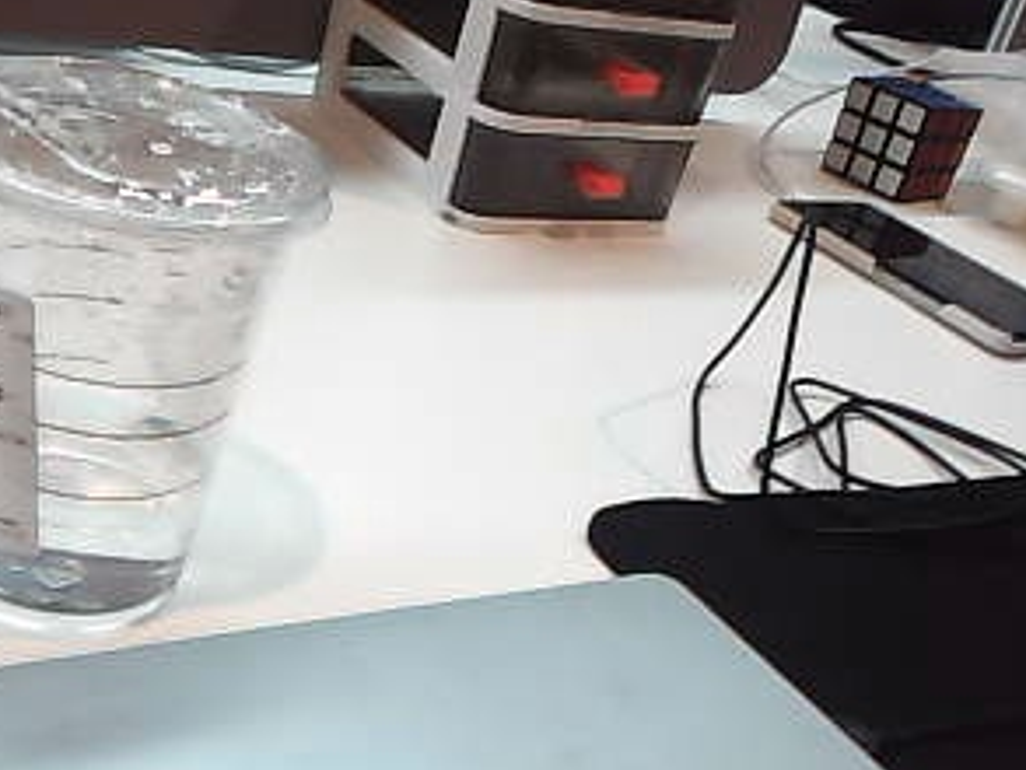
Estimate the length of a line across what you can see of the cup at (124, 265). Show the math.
Physical size ≈ 13.6 cm
Opposite edges: (124, 68), (124, 621)
Size in the image = 621 - 68 = 553 px
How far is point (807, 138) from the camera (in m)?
1.030
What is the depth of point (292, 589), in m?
0.435
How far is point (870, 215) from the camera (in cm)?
86.6
